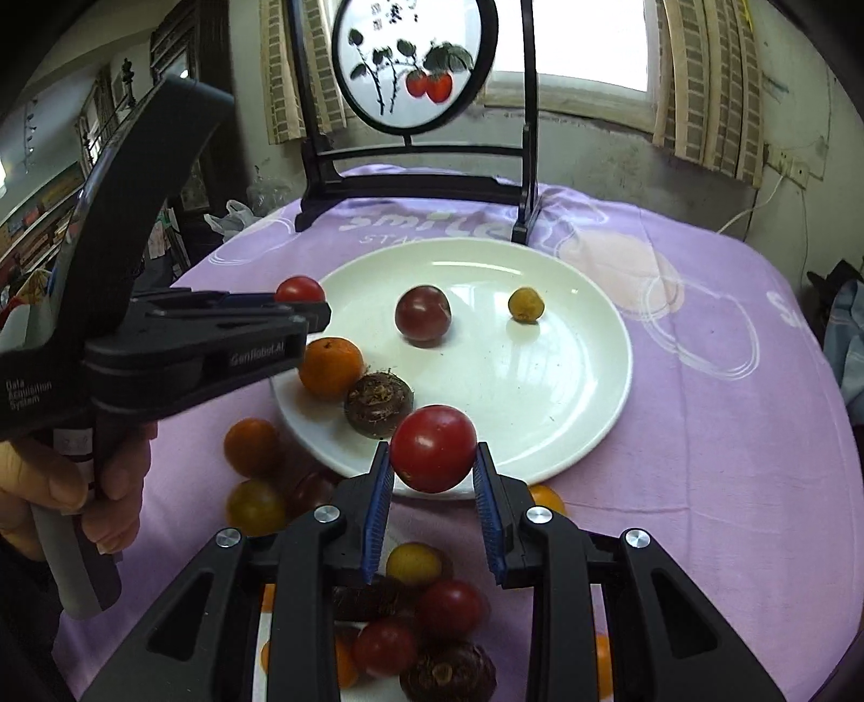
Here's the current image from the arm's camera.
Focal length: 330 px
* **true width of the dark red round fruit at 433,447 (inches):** 1.1
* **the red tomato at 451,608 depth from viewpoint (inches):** 4.6
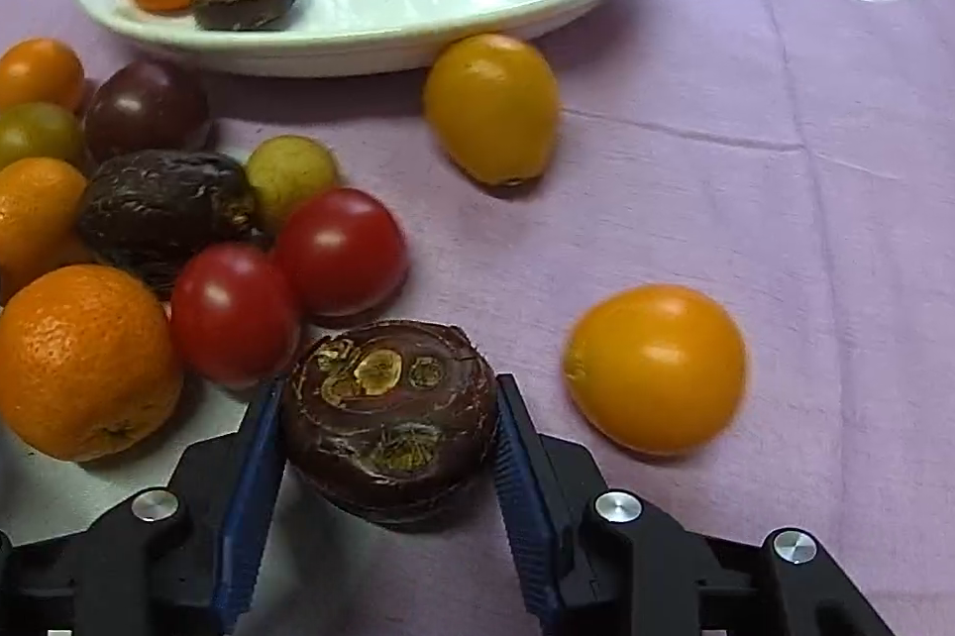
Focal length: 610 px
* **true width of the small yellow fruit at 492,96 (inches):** 1.4
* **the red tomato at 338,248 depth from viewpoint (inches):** 5.3
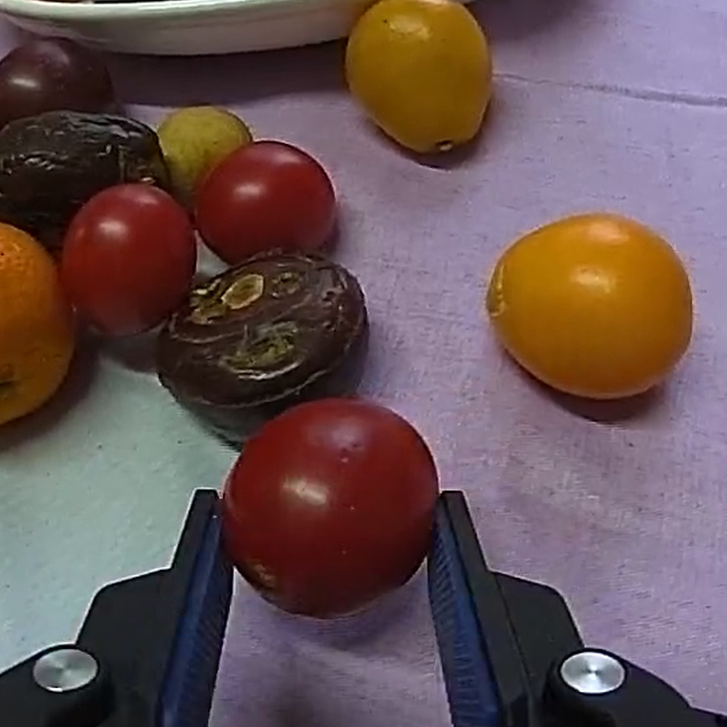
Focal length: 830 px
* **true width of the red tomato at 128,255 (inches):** 1.2
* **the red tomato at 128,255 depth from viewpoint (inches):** 6.2
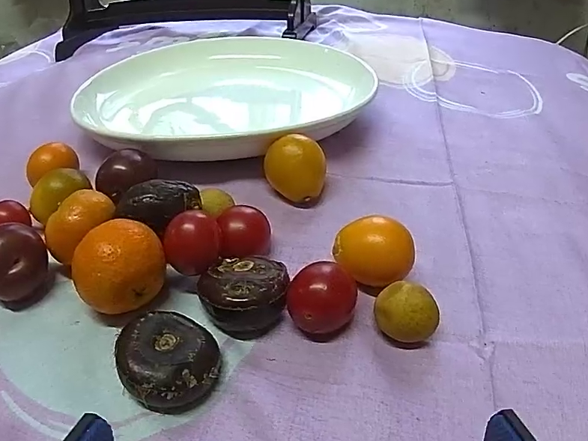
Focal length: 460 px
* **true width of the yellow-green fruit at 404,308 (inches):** 1.1
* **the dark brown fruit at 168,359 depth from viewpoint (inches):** 6.8
